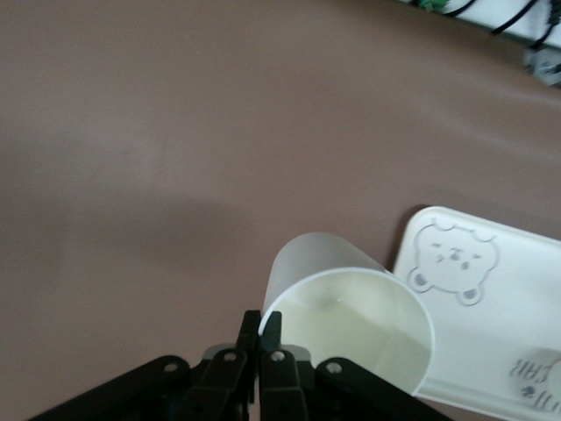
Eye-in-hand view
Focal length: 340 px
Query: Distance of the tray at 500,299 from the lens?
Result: 40.1 cm
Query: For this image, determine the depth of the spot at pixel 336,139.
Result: 39.1 cm
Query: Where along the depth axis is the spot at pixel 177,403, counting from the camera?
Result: 10.8 cm
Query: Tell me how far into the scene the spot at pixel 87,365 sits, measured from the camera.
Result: 40.1 cm
